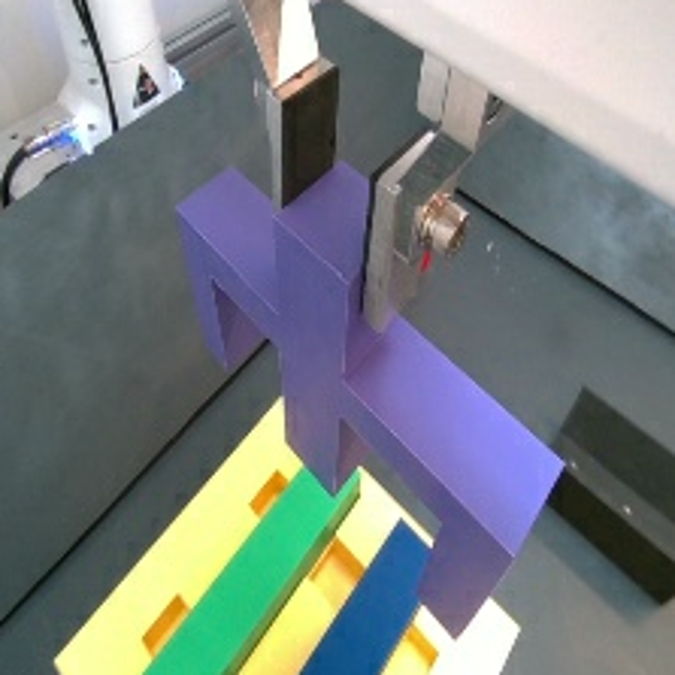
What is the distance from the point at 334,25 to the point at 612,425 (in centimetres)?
44.4

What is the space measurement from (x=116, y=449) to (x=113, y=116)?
29.1 centimetres

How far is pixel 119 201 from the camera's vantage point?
1.381 feet

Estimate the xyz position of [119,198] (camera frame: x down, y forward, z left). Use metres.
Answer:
(-0.095, 0.421, 0.198)

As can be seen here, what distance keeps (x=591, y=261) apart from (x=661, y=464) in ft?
0.68

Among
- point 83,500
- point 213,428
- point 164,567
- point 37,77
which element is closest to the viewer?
point 164,567

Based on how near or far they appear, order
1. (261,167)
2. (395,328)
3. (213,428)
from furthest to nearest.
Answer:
(261,167) → (213,428) → (395,328)

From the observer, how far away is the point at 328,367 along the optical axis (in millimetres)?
174

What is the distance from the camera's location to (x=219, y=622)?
301 mm

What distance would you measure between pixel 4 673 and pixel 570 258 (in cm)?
64.5

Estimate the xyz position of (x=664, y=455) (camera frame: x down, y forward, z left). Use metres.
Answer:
(0.078, 0.427, -0.287)

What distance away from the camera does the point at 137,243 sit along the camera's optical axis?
42.9 centimetres

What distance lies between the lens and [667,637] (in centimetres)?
38.6

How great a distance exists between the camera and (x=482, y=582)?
163mm

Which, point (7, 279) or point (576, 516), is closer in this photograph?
point (7, 279)

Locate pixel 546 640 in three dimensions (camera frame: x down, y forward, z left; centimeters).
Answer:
(18.2, 38.1, -16.6)

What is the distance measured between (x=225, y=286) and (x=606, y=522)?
0.35 m

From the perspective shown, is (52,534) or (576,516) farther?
(576,516)

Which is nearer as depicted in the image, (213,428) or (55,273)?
(55,273)

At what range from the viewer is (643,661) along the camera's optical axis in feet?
1.24

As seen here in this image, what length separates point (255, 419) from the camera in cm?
47.0

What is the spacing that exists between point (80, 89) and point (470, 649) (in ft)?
1.94

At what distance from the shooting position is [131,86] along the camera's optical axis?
0.54 m
